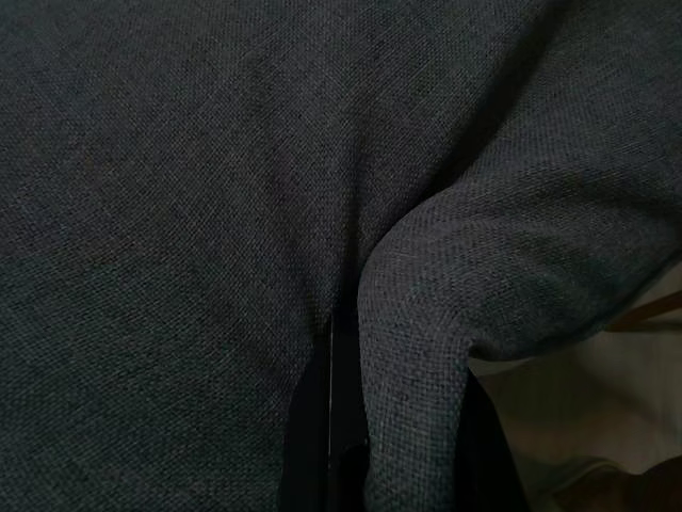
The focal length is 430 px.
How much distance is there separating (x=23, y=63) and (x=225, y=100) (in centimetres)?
5.0

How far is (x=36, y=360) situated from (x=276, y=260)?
4.7cm

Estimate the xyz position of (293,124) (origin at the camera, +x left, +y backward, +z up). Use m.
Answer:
(0.011, -0.096, 0.028)

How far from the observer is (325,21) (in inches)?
3.85

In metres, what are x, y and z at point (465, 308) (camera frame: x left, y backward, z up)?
(-0.021, -0.072, -0.010)

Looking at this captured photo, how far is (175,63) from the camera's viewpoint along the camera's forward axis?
96mm

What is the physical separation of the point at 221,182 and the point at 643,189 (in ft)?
0.304

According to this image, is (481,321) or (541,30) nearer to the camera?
(481,321)

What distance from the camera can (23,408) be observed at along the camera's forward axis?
0.244 ft

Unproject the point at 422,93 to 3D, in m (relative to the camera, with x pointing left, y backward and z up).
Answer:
(-0.019, -0.098, 0.036)

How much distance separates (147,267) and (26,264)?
0.023 metres

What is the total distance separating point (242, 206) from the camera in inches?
3.61

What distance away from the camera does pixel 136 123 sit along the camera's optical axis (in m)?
0.093

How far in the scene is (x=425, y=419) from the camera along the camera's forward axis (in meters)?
0.062

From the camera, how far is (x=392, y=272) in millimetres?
82

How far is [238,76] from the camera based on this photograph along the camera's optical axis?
9.6 centimetres

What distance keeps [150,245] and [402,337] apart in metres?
0.052

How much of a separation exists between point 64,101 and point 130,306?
0.051 meters

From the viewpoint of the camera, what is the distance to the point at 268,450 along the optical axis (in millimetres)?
80
